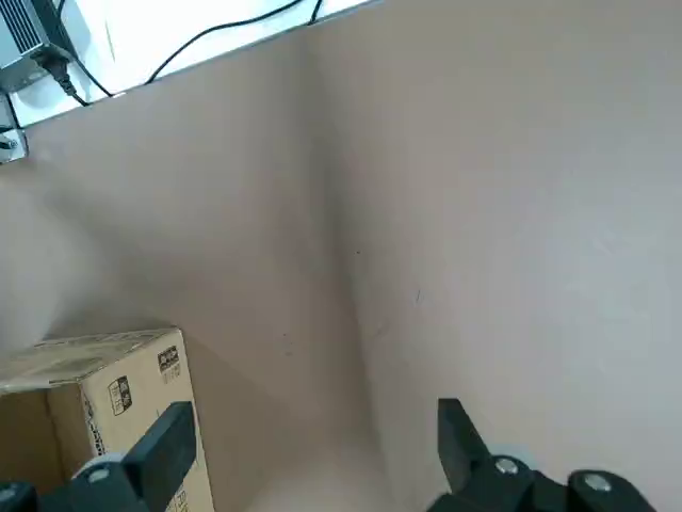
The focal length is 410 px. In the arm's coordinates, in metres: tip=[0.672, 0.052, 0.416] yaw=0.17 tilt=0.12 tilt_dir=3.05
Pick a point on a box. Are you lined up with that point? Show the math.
Box: at (81, 399)
Where the gripper would land: (372, 273)
Offset right in the picture ≈ -0.272 m
Offset up in the picture ≈ -0.101 m
Picture right, in the arm's axes = (cos(yaw), sin(yaw)) = (cos(0.17), sin(0.17)) = (0.986, 0.169)
Picture up, in the arm's axes = (-sin(yaw), cos(yaw)) = (-0.169, 0.986)
Move = offset right * picture right + offset up * picture up = -0.272 * (0.986, 0.169) + (-0.101) * (-0.169, 0.986) = (-0.251, -0.146) m
Target = tip + move = (0.672, 0.052) + (-0.251, -0.146) = (0.421, -0.094) m
Length of the move = sqrt((-0.251)^2 + (-0.146)^2) = 0.290 m
Lined up (within 0.02 m)? 0.290 >= 0.02, so no
